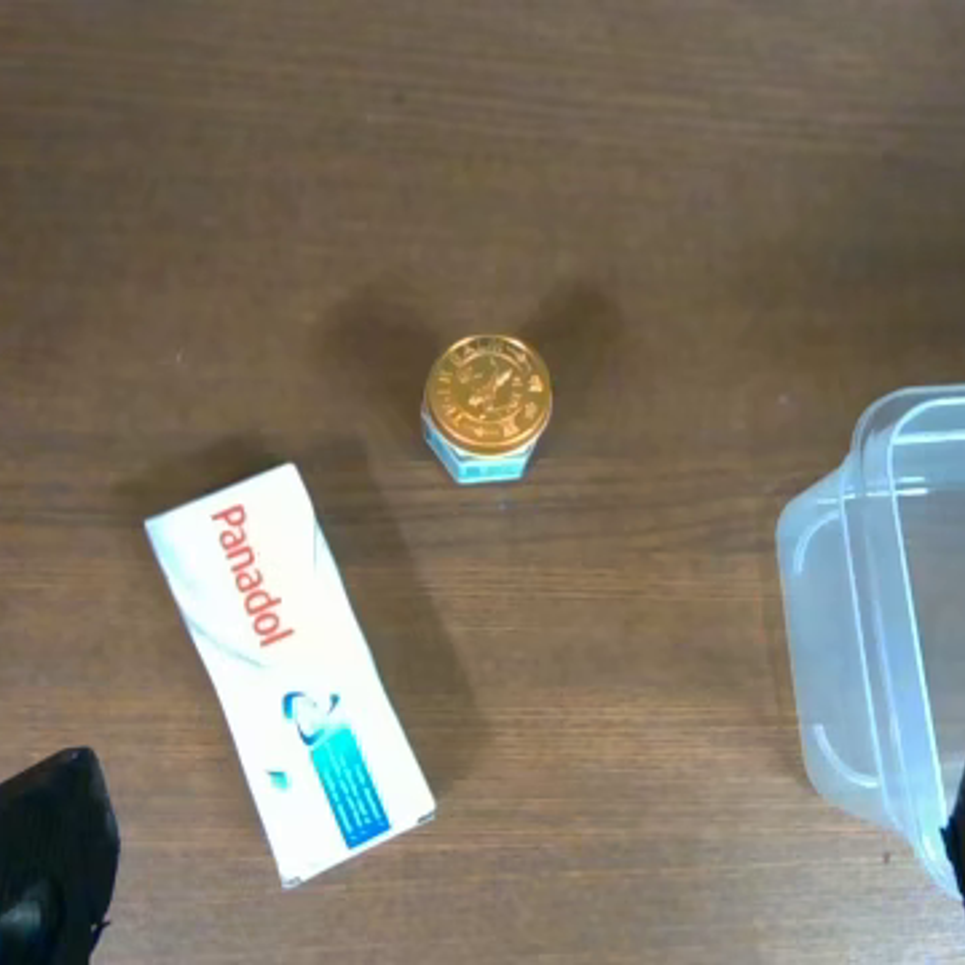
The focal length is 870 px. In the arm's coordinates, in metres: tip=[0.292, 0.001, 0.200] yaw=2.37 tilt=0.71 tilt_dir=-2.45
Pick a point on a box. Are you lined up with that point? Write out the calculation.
Box: at (245, 550)
Going straight down, the gripper lands at: (486, 734)
Error right in the image ≈ -0.078 m
Error up in the image ≈ 0.057 m
Image right, in the arm's axes = (cos(yaw), sin(yaw)) = (cos(2.37), sin(2.37)) = (-0.717, 0.697)
Image up, in the arm's axes = (-sin(yaw), cos(yaw)) = (-0.697, -0.717)
Move = error right × image right + error up × image up = -0.078 × (-0.717, 0.697) + 0.057 × (-0.697, -0.717) = (0.016, -0.095) m
New position = tip + move = (0.292, 0.001) + (0.016, -0.095) = (0.308, -0.094) m
Distance to move = √(0.016² + (-0.095)²) = 0.096 m
Lined up (within 0.02 m)? 0.096 ≥ 0.02, so no
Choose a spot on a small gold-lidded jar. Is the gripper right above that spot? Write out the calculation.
Small gold-lidded jar: at (489, 384)
Going straight down, the gripper lands at: (486, 734)
Error right in the image ≈ -0.003 m
Error up in the image ≈ 0.108 m
Image right, in the arm's axes = (cos(yaw), sin(yaw)) = (cos(2.37), sin(2.37)) = (-0.717, 0.697)
Image up, in the arm's axes = (-sin(yaw), cos(yaw)) = (-0.697, -0.717)
Move = error right × image right + error up × image up = -0.003 × (-0.717, 0.697) + 0.108 × (-0.697, -0.717) = (-0.073, -0.080) m
New position = tip + move = (0.292, 0.001) + (-0.073, -0.080) = (0.219, -0.079) m
Distance to move = √((-0.073)² + (-0.080)²) = 0.108 m
Lined up (within 0.02 m)? 0.108 ≥ 0.02, so no
